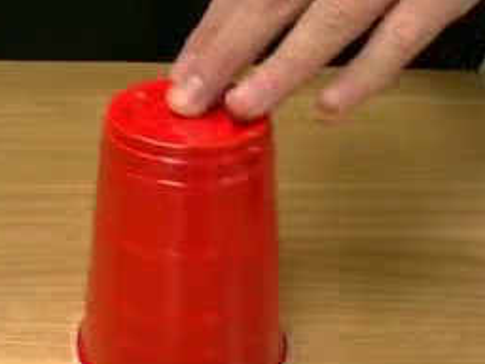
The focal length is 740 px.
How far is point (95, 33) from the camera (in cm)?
65.4
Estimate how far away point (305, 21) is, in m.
0.256
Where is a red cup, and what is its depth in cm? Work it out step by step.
Pixel: (180, 338)
Endpoints: (93, 241), (277, 264)
Size in pixels = sqrt((277 - 93)**2 + (264 - 241)**2) = 185 px
Real size ~ 7.3 cm
Distance from the camera = focal length * real size / size in pixels = 740 * 7.3 / 185 = 29.2 cm
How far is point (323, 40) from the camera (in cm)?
25.4
